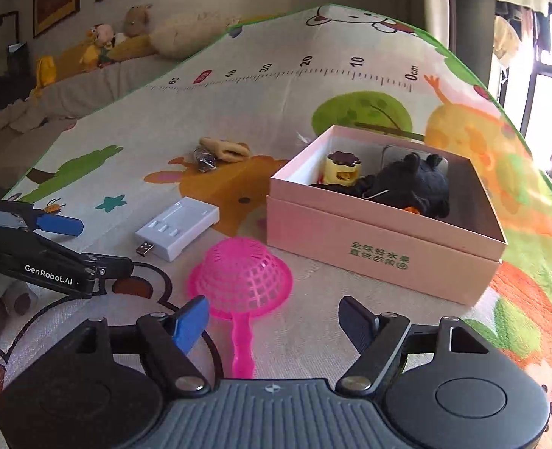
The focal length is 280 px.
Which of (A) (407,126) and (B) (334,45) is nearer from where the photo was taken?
(A) (407,126)

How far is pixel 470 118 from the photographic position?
365 mm

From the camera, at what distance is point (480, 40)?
2.072 feet

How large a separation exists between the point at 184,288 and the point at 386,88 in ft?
1.396

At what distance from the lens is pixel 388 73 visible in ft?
1.365

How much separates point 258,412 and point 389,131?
0.429m

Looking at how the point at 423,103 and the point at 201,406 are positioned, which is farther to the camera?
the point at 423,103

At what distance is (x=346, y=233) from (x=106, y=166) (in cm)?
43.5

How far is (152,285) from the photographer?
0.216 meters

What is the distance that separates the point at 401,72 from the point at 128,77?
126.2cm

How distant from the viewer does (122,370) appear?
2.13 inches

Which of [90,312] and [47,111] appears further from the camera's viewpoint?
[47,111]

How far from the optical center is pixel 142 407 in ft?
0.144

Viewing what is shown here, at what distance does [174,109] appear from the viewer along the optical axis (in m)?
0.592

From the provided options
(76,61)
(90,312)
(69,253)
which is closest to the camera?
(69,253)

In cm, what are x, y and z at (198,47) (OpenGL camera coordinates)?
(-30.4, 70.2, -92.7)

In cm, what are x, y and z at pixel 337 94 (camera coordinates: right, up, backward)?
(10.3, 21.7, -43.0)

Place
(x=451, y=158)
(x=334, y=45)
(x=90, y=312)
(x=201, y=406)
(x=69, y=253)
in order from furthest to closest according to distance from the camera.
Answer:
1. (x=334, y=45)
2. (x=451, y=158)
3. (x=90, y=312)
4. (x=69, y=253)
5. (x=201, y=406)

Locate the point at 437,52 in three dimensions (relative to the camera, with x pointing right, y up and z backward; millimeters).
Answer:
(335, 361, -434)

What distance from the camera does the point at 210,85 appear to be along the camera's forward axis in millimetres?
593

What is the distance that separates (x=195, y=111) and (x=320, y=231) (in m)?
0.474

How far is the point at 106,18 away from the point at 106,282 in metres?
1.779

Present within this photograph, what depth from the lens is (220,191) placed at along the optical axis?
1.137 feet
